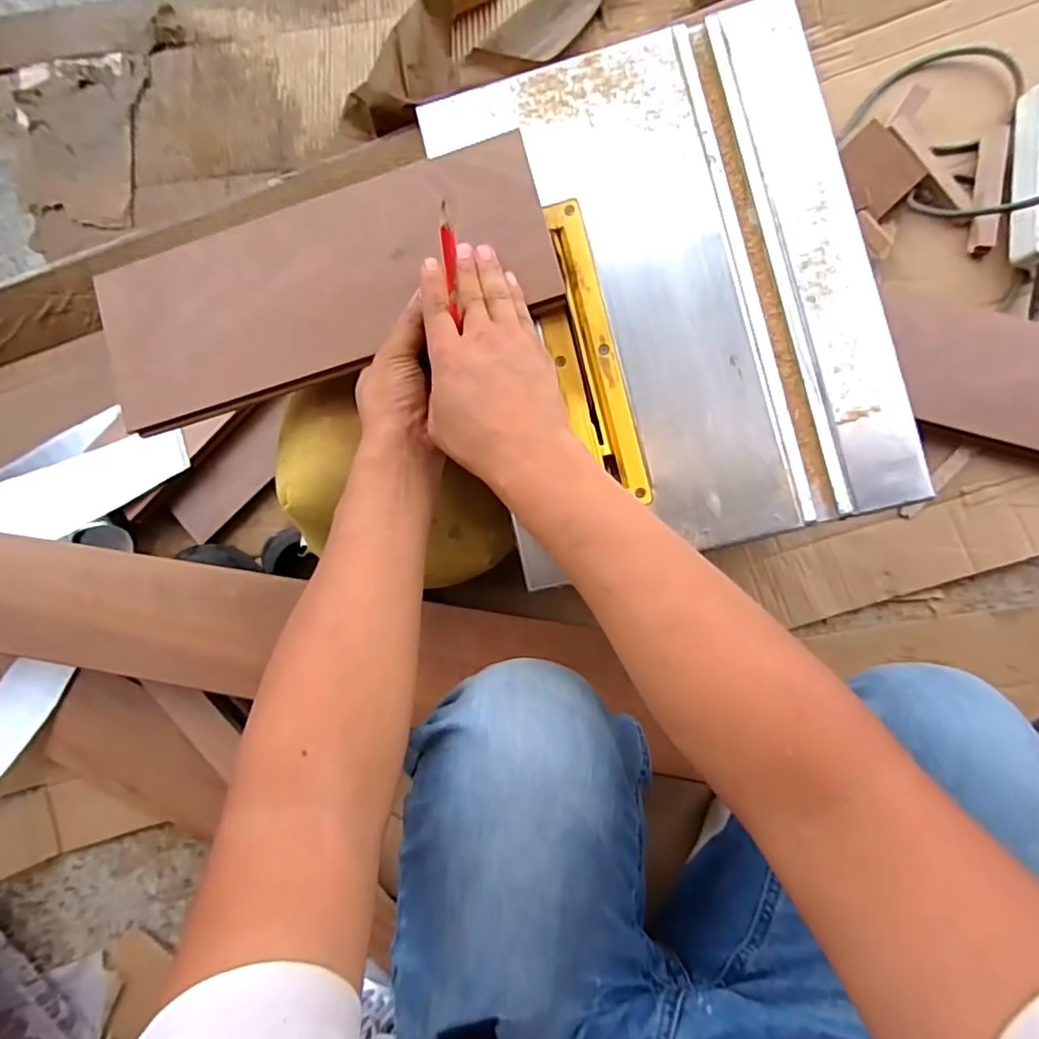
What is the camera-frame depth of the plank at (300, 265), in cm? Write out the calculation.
Edges: (107, 354), (542, 209)
True size across the line of sight ≈ 34.8 cm
Apparent size = √((542 − 107)² + (354 − 209)²) = 459 px
Focal length ≈ 590 px
Distance = focal length × true size / apparent size = 590 × 34.8 / 459 = 44.7 cm
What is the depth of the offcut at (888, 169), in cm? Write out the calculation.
Edges: (850, 138), (902, 200)
True size across the line of sight ≈ 8.9 cm
Apparent size = √((902 − 850)² + (200 − 138)²) = 81 px
Distance = focal length × true size / apparent size = 590 × 8.9 / 81 = 64.8 cm
